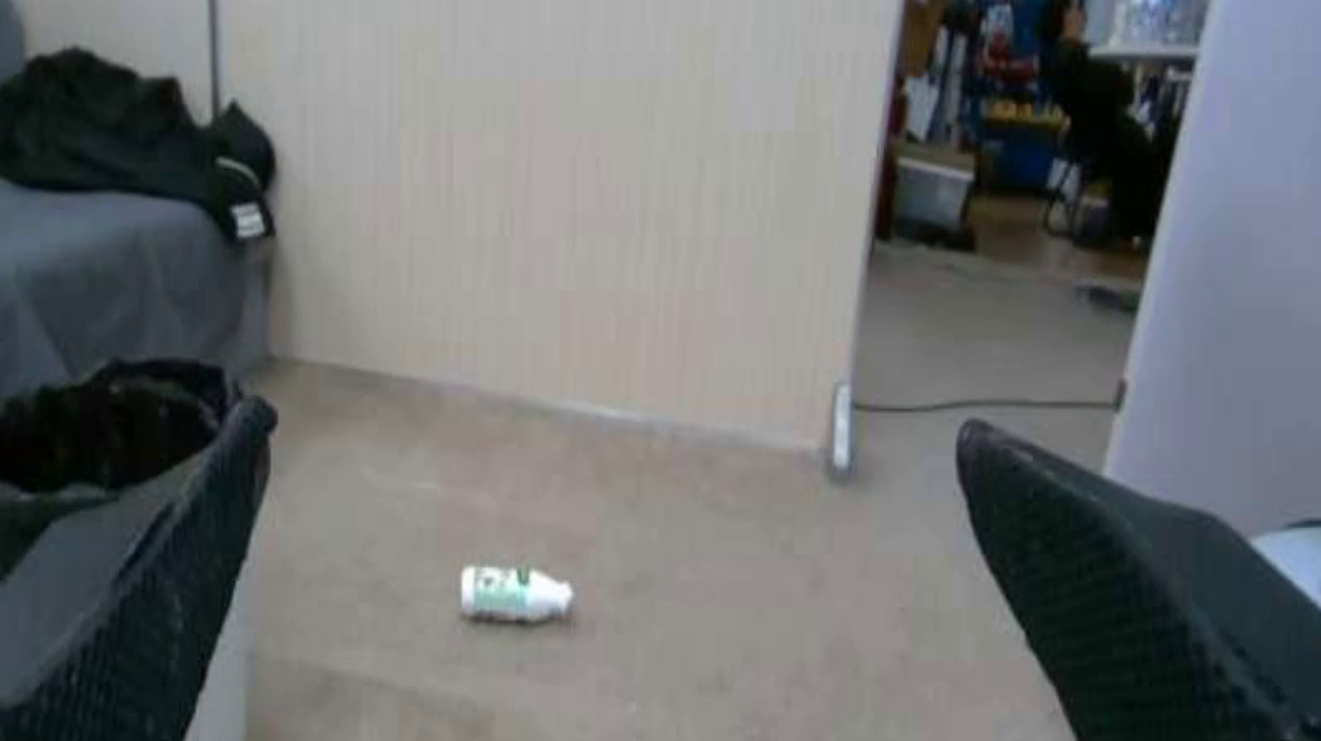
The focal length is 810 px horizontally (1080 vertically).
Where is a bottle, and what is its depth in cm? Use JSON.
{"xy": [515, 596], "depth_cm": 98.9}
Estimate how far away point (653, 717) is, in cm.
88.1
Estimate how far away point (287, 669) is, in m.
0.894
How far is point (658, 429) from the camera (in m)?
1.604
